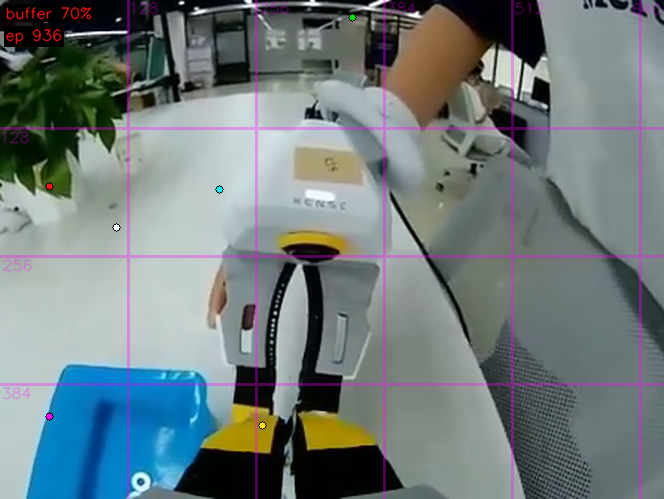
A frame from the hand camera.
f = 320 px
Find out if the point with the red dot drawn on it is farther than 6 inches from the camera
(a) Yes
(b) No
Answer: (a) Yes
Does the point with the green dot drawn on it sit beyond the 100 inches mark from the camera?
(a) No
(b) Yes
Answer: (b) Yes
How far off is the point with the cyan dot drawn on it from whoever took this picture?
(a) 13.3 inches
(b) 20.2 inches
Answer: (b) 20.2 inches
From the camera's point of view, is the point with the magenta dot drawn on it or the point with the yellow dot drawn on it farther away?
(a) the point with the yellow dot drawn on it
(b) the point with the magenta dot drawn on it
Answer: (b) the point with the magenta dot drawn on it
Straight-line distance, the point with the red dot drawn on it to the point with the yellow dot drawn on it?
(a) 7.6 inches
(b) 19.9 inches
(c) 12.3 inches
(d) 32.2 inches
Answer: (b) 19.9 inches
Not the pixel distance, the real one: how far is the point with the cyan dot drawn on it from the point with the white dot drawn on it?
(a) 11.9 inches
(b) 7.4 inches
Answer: (b) 7.4 inches
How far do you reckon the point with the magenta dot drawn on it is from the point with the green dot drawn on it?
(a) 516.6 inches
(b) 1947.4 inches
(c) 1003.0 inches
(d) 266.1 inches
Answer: (d) 266.1 inches
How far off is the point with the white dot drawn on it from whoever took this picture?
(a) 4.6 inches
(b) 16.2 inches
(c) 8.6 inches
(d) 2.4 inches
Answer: (b) 16.2 inches
